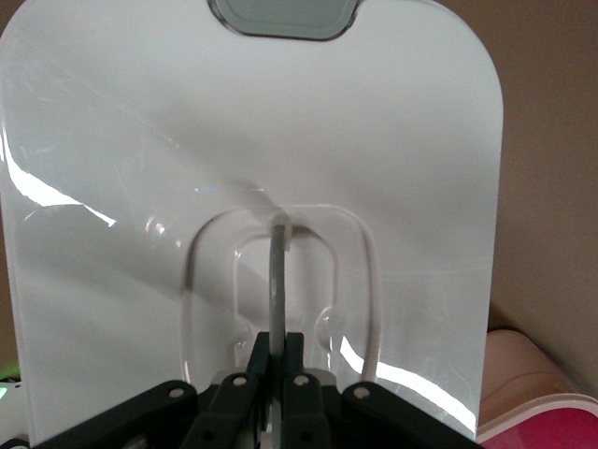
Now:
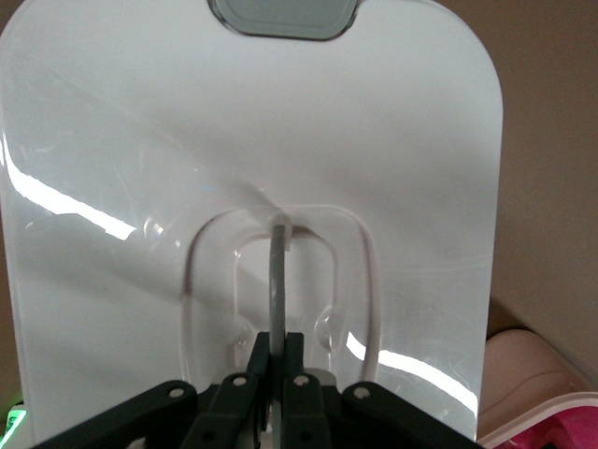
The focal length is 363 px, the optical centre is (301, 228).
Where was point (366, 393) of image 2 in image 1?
on the gripper
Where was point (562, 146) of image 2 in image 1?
[558, 144]
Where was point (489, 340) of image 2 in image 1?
hidden
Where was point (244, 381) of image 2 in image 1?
on the gripper
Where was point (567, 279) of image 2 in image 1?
[558, 280]
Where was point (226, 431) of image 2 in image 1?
on the gripper
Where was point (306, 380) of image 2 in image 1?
on the gripper
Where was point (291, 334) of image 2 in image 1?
on the gripper
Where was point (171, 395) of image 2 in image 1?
on the gripper
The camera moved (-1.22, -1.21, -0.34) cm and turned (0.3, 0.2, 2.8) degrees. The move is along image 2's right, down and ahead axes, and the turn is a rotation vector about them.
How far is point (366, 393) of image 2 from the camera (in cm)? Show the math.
In image 1: it moves with the camera, so can't triangulate
Estimated depth ~ 10.9 cm
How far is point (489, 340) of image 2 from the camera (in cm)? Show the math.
In image 1: hidden, so can't triangulate
Estimated depth ~ 47.7 cm
